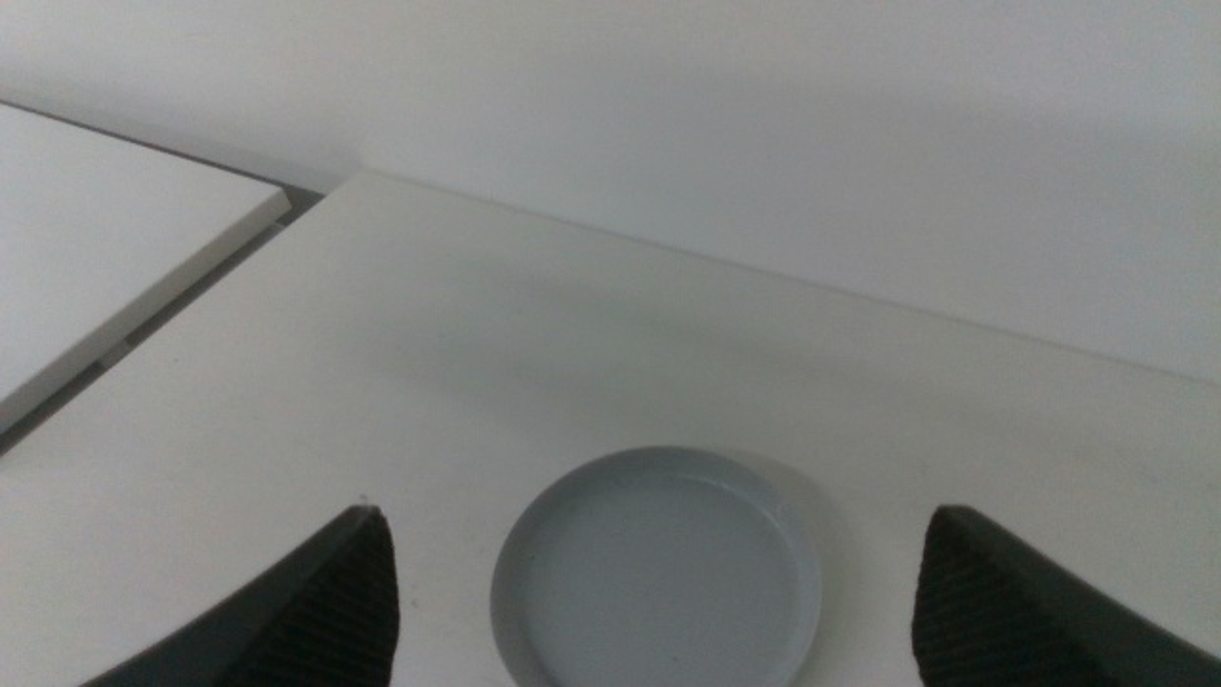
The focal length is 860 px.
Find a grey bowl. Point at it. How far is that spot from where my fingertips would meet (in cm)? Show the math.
Where the fingertips would meet: pixel (659, 572), depth ~ 11.9 cm
Grey bowl: pixel (659, 581), depth ~ 51.0 cm
Ahead = object depth - fingertip depth = 51.0 - 11.9 = 39.1 cm
Right of the fingertips ~ 2.2 cm
Down from the fingertips ~ 11.0 cm
Total distance = sqrt(ahead**2 + right**2 + down**2) = sqrt(39.1**2 + 2.2**2 + 11.0**2) = 40.7 cm
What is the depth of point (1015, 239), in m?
0.56
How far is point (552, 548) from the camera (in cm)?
53.4
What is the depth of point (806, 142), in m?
0.60
